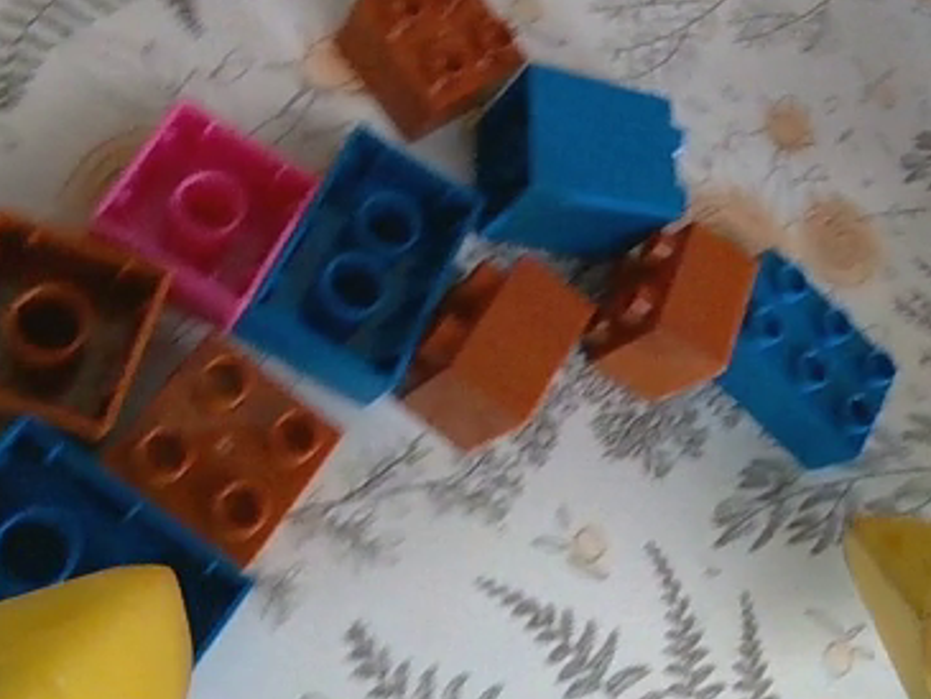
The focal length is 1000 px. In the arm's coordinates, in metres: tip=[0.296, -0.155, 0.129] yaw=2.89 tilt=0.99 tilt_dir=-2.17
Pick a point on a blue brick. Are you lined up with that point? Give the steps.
Blue brick: pixel (350, 294)
Where the gripper would land if lowered vertically: (273, 667)
Offset right in the picture ≈ 0.004 m
Offset up in the picture ≈ 0.068 m
Picture right, in the arm's axes = (cos(yaw), sin(yaw)) = (cos(2.89), sin(2.89)) = (-0.969, 0.249)
Picture up, in the arm's axes = (-sin(yaw), cos(yaw)) = (-0.249, -0.969)
Move = offset right * picture right + offset up * picture up = 0.004 * (-0.969, 0.249) + 0.068 * (-0.249, -0.969) = (-0.021, -0.065) m
Goal = tip + move = (0.296, -0.155) + (-0.021, -0.065) = (0.275, -0.220) m
Distance to move = sqrt((-0.021)^2 + (-0.065)^2) = 0.068 m
Lined up (within 0.02 m)? 0.068 >= 0.02, so no
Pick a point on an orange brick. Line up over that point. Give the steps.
Orange brick: pixel (503, 332)
Where the gripper would land if lowered vertically: (273, 667)
Offset right in the picture ≈ 0.032 m
Offset up in the picture ≈ 0.061 m
Picture right, in the arm's axes = (cos(yaw), sin(yaw)) = (cos(2.89), sin(2.89)) = (-0.969, 0.249)
Picture up, in the arm's axes = (-sin(yaw), cos(yaw)) = (-0.249, -0.969)
Move = offset right * picture right + offset up * picture up = 0.032 * (-0.969, 0.249) + 0.061 * (-0.249, -0.969) = (-0.046, -0.051) m
Goal = tip + move = (0.296, -0.155) + (-0.046, -0.051) = (0.250, -0.206) m
Distance to move = sqrt((-0.046)^2 + (-0.051)^2) = 0.069 m
Lined up before the move (within 0.02 m)? 0.069 >= 0.02, so no
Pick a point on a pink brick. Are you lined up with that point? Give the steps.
Pink brick: pixel (207, 202)
Where the gripper would land if lowered vertically: (273, 667)
Offset right in the picture ≈ -0.026 m
Offset up in the picture ≈ 0.081 m
Picture right, in the arm's axes = (cos(yaw), sin(yaw)) = (cos(2.89), sin(2.89)) = (-0.969, 0.249)
Picture up, in the arm's axes = (-sin(yaw), cos(yaw)) = (-0.249, -0.969)
Move = offset right * picture right + offset up * picture up = -0.026 * (-0.969, 0.249) + 0.081 * (-0.249, -0.969) = (0.005, -0.085) m
Goal = tip + move = (0.296, -0.155) + (0.005, -0.085) = (0.301, -0.240) m
Distance to move = sqrt(0.005^2 + (-0.085)^2) = 0.085 m
Lined up (within 0.02 m)? 0.085 >= 0.02, so no
